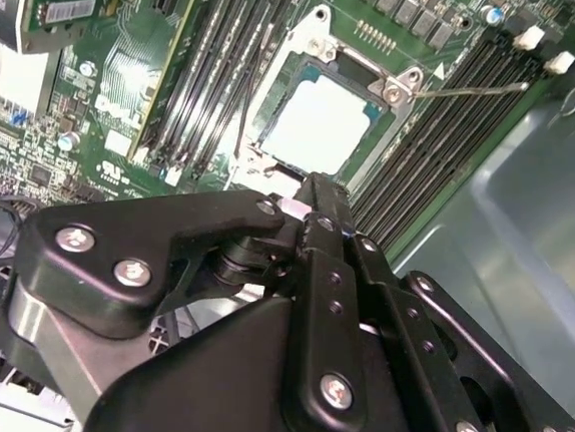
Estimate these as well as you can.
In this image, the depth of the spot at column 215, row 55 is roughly 8.0 inches.
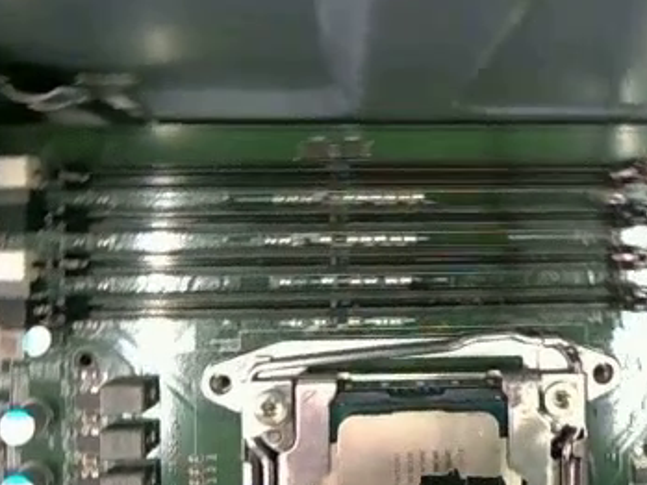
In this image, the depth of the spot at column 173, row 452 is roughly 7.3 inches.
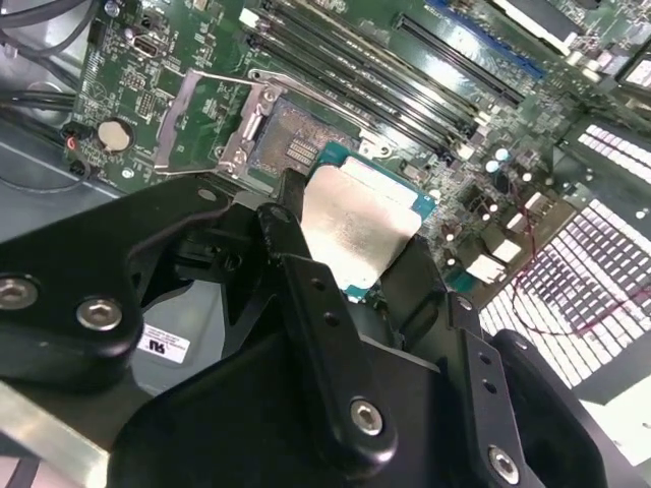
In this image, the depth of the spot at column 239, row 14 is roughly 9.0 inches.
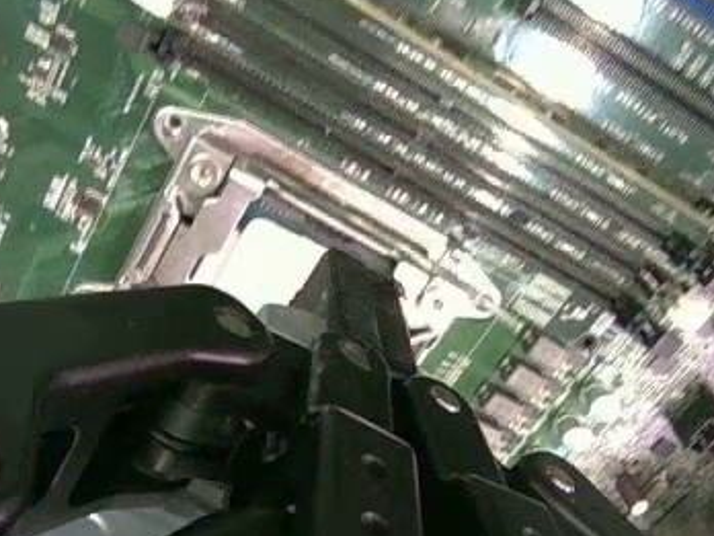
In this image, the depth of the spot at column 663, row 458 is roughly 9.8 inches.
